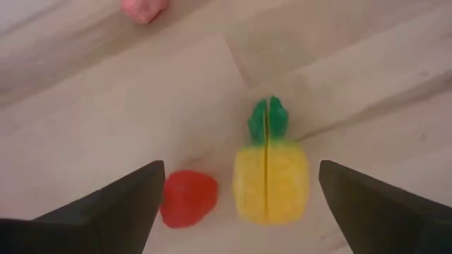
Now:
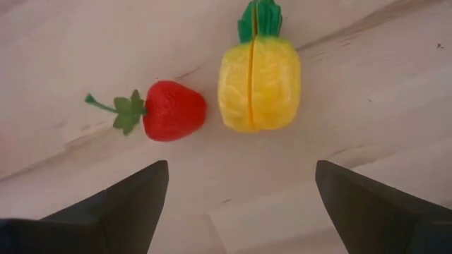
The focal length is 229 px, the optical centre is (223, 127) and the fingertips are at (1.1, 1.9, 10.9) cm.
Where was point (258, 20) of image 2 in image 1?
[269, 127]
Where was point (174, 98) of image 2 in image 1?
[190, 190]
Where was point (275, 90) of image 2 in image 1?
[289, 193]
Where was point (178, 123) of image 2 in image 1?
[194, 213]
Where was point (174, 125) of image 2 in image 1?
[191, 215]
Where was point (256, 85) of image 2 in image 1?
[271, 187]
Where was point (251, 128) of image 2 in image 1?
[265, 221]
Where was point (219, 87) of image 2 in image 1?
[236, 185]
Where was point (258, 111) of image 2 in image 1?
[274, 210]
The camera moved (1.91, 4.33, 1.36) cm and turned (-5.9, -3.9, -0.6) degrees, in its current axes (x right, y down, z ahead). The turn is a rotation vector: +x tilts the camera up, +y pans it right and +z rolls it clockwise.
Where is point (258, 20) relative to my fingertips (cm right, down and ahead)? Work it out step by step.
Match in image 1: (269, 127)
Lens distortion: small
Corrected for the turn = (269, 127) rotated by (5.9, 3.9, 0.6) degrees = (286, 104)
Disparity in y = 104 - 20 = 84 px
Pixels from centre = 104 - 127 = -23 px
Depth = (focal length × move down - pixels from centre × move ahead) / disparity = (229 × 4.33 - (-23) × 1.36) / 84 = (991.57 - (-31.28)) / 84 = 1022.85 / 84 = 12.2 cm
Right of the camera = (x - centre x) × depth / focal length = (258 - 223) × 12.2 / 229 = 1.9 cm
Down from the camera = (y - centre y) × depth / focal length = (20 - 127) × 12.2 / 229 = -5.7 cm
From the fingertips = (right, down, depth) - fingertips = (1.9, -5.7, 12.2) - (1.1, 1.9, 10.9) = (0.8, -7.6, 1.3) cm
Between the fingers? no
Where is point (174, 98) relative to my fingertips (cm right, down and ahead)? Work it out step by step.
Match in image 1: (190, 190)
Lens distortion: small
Corrected for the turn = (190, 190) rotated by (5.9, 3.9, 0.6) degrees = (206, 165)
Disparity in y = 165 - 98 = 67 px
Pixels from centre = 165 - 127 = 38 px
Depth = (focal length × move down - pixels from centre × move ahead) / disparity = (229 × 4.33 - 38 × 1.36) / 67 = (991.57 - 51.68) / 67 = 939.89 / 67 = 14.0 cm
Right of the camera = (x - centre x) × depth / focal length = (174 - 223) × 14.0 / 229 = -3.0 cm
Down from the camera = (y - centre y) × depth / focal length = (98 - 127) × 14.0 / 229 = -1.8 cm
From the fingertips = (right, down, depth) - fingertips = (-3.0, -1.8, 14.0) - (1.1, 1.9, 10.9) = (-4.1, -3.7, 3.1) cm
Between the fingers? no
